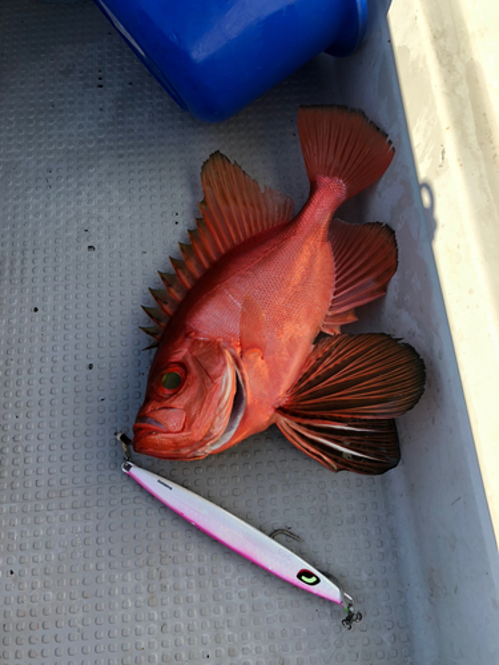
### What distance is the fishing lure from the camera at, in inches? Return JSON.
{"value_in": 18.7}

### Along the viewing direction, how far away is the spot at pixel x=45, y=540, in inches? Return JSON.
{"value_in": 19.4}

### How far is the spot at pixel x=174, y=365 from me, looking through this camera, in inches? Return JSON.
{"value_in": 17.5}

